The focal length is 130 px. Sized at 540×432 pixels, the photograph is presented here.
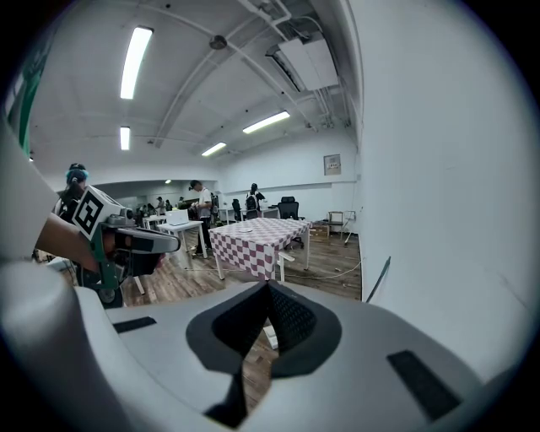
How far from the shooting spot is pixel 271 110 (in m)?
2.57

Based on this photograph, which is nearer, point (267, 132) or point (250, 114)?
point (250, 114)

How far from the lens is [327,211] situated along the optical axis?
3.42 m

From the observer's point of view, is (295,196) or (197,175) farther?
(197,175)

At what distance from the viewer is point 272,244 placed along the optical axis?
0.99 meters

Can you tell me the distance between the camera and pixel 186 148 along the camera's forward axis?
4118mm

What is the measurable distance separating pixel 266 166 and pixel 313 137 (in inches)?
72.52

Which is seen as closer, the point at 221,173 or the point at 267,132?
the point at 267,132

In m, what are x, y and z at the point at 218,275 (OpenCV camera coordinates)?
(-0.782, 0.855, 1.787)

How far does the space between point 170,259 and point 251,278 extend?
1902mm

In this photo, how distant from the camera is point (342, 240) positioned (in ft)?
9.30

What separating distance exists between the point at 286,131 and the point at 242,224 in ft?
10.43

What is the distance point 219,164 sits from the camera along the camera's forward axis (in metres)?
5.61

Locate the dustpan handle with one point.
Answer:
[283, 256]

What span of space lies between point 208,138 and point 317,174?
3826 millimetres

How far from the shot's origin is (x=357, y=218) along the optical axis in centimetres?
287.8

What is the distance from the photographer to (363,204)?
2.13 m

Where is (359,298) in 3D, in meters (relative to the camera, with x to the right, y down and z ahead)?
(1.015, 0.879, 1.111)
